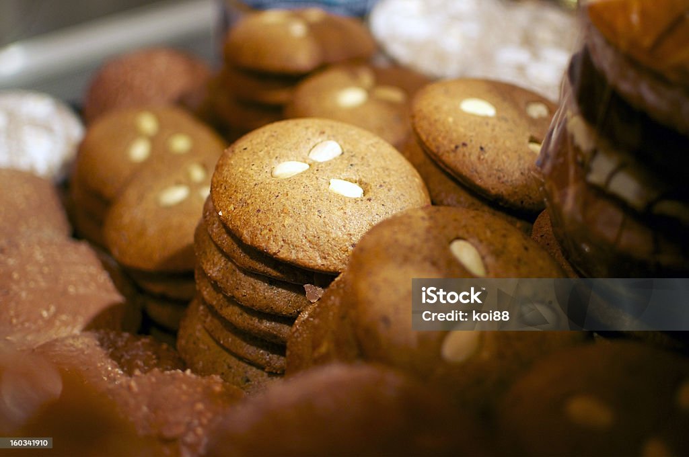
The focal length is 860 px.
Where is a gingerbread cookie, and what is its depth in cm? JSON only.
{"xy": [312, 189], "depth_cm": 33.3}
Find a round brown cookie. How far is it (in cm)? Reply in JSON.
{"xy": [446, 258], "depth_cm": 29.2}
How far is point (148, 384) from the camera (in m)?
0.320
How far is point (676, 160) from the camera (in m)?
0.264
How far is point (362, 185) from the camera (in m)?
0.341
